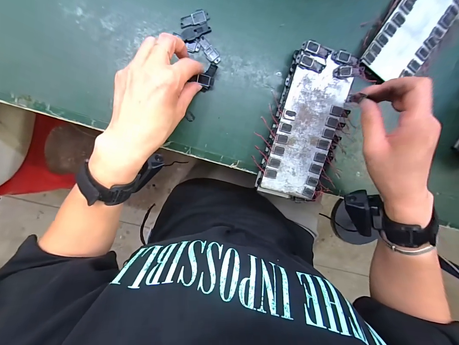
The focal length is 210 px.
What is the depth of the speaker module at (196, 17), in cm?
28.4
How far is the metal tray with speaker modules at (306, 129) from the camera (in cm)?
29.7
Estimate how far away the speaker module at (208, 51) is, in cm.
29.4
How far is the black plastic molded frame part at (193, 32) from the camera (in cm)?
28.7
